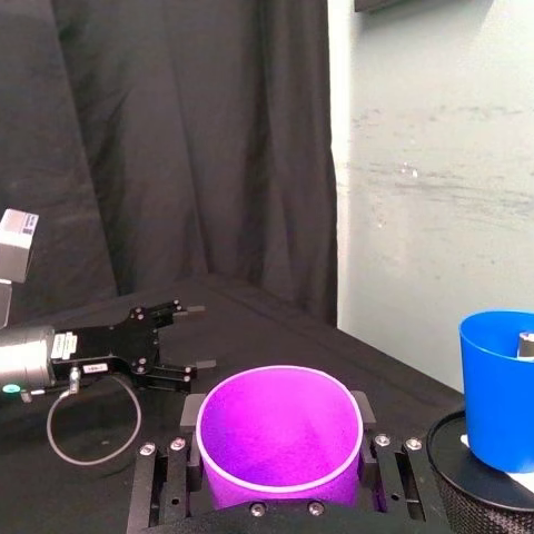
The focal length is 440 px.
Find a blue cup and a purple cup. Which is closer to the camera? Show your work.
Blue cup: pixel (516, 397), depth ≈ 23.3 cm
Purple cup: pixel (279, 427), depth ≈ 16.6 cm
Depths: 16.6 < 23.3
Closer to the camera: purple cup
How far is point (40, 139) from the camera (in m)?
0.721
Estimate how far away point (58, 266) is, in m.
0.794
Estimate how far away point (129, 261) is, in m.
0.873
